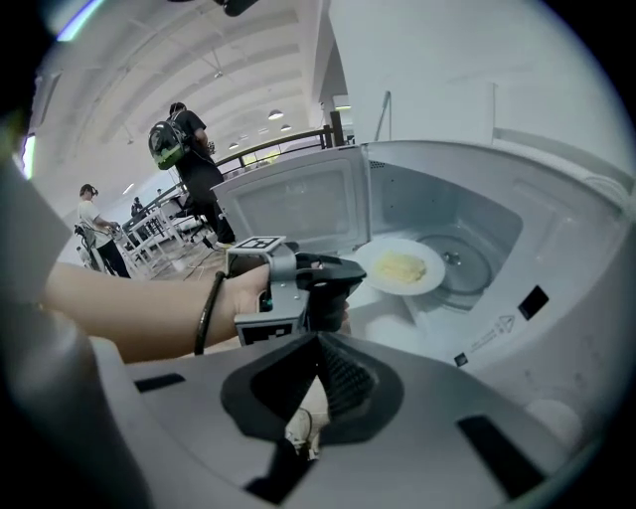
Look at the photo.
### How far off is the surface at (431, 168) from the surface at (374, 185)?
About 21.0cm.

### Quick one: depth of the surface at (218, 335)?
About 12.6cm.

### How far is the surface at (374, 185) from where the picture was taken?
About 30.9cm.

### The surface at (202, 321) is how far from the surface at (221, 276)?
About 5.7cm.

